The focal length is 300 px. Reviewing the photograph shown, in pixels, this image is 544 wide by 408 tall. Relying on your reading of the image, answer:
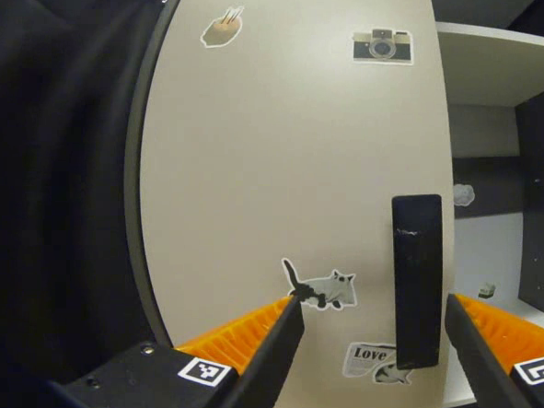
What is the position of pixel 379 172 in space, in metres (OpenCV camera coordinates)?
(0.072, -0.024, 0.187)

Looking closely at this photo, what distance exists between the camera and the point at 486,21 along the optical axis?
310mm

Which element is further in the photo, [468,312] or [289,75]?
[289,75]

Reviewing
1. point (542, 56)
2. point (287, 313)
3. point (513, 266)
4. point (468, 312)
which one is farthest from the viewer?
point (513, 266)

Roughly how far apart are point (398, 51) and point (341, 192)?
5.09 inches

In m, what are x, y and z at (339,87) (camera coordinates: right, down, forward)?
(0.044, -0.094, 0.192)

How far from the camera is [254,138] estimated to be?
212 millimetres

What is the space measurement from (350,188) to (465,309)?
0.381ft

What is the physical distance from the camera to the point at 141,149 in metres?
0.244

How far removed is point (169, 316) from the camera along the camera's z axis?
248mm

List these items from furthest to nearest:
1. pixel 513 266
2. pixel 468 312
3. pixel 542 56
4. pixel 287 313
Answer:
1. pixel 513 266
2. pixel 542 56
3. pixel 287 313
4. pixel 468 312

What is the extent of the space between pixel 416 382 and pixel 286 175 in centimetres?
22.5

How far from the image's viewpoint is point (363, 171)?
7.51 inches

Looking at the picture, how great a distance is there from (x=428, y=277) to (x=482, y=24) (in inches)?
20.22

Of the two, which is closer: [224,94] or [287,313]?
[287,313]

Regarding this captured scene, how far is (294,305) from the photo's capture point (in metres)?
0.150

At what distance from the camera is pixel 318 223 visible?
0.661 feet

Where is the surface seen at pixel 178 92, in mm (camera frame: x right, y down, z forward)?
(-88, -102, 232)

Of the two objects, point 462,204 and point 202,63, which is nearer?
point 202,63

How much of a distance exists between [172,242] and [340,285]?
0.139 meters

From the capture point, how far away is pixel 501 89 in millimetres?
300

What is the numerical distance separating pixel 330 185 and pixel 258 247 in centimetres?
7.4

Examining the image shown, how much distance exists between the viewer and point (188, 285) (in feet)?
0.779
